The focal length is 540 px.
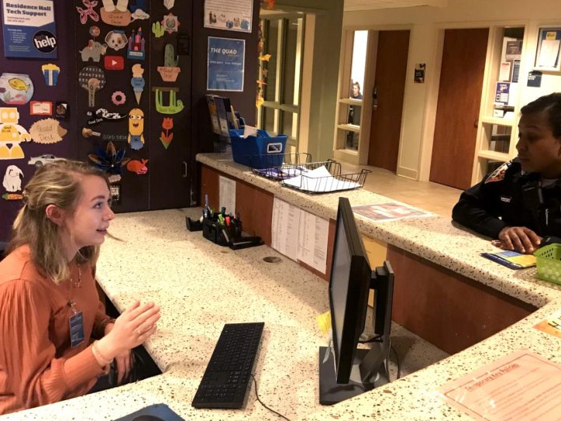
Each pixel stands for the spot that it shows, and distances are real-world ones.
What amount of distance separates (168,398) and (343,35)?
7.81 m

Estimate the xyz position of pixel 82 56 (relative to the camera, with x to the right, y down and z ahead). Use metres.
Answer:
(-0.88, -0.68, 2.42)

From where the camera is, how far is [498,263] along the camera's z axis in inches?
56.5

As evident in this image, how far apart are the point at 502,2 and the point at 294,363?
19.6ft

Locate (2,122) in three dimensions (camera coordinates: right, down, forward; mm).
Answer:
(-1190, -376, 2362)

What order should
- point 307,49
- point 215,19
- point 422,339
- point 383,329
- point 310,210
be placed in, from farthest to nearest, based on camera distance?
1. point 307,49
2. point 215,19
3. point 310,210
4. point 422,339
5. point 383,329

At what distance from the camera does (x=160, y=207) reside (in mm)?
2784

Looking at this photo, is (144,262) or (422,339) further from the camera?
(144,262)

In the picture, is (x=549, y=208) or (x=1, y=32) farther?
(x=1, y=32)

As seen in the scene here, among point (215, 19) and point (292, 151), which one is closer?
point (215, 19)

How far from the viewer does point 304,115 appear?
20.6 feet

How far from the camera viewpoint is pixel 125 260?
6.86 ft

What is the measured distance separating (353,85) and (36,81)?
643 centimetres

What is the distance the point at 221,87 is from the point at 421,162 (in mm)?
4939

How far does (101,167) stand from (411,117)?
5554 millimetres

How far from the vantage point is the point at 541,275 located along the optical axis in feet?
4.43

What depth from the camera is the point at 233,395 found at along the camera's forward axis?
123 centimetres

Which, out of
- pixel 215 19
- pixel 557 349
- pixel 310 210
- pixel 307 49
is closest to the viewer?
pixel 557 349

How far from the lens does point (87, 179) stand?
1.49 m

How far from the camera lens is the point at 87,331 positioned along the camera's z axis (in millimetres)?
1555

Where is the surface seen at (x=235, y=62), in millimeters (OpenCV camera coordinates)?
(-230, -767, 2798)

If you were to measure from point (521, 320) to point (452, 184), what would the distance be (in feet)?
20.0

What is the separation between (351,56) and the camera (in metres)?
8.28
